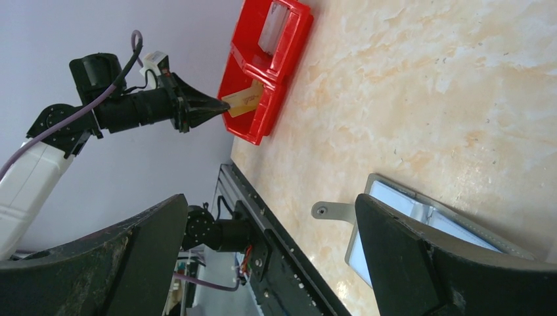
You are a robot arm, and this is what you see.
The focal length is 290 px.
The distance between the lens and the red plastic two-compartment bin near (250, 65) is 481 mm.
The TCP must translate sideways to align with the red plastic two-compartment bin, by 43 mm to the left.
